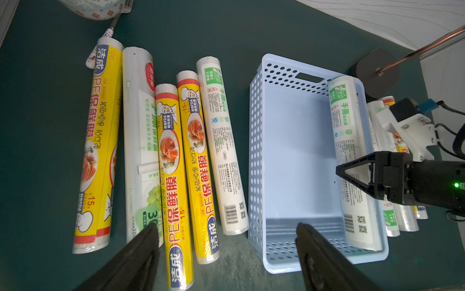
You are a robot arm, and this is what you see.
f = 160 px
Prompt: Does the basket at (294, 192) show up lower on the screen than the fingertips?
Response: no

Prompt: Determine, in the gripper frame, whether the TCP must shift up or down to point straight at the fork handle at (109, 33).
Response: up

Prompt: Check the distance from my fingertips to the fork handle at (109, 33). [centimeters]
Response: 38.0 centimeters

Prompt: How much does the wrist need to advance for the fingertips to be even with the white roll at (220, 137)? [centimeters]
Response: 19.3 centimeters

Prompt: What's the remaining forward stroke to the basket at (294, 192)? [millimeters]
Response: 200 millimeters

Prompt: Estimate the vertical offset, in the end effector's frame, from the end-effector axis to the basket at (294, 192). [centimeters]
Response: down 16.0 centimeters

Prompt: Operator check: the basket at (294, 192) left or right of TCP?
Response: right

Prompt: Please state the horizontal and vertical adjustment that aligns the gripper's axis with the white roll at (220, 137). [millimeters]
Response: left 17 millimeters, down 36 millimeters

